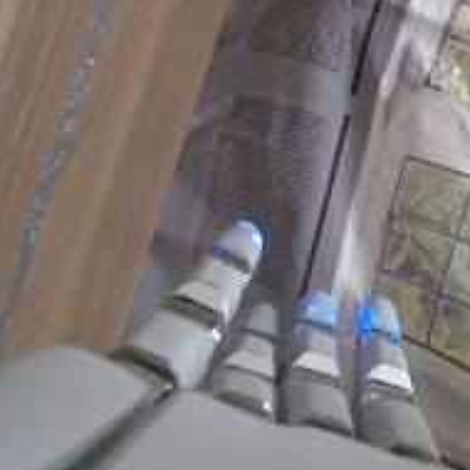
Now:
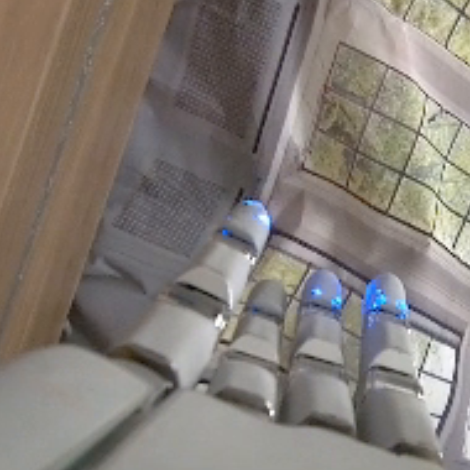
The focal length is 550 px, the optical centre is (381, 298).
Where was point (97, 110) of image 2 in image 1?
[68, 290]
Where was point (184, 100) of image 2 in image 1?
[203, 252]
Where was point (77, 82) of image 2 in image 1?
[18, 259]
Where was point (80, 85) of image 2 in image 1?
[24, 262]
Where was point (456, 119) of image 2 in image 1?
out of view
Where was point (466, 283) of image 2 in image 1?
out of view
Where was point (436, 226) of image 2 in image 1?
out of view
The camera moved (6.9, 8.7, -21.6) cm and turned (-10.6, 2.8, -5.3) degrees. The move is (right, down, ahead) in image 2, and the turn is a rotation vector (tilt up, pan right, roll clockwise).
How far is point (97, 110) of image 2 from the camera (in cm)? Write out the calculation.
Match in image 1: (68, 290)
Lens distortion: small, but non-square pixels can throw off triangulation
Depth by eye ~ 56.0 cm
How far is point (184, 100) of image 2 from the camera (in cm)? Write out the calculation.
Match in image 1: (203, 252)
Lens distortion: small, but non-square pixels can throw off triangulation
Depth by eye ~ 74.6 cm
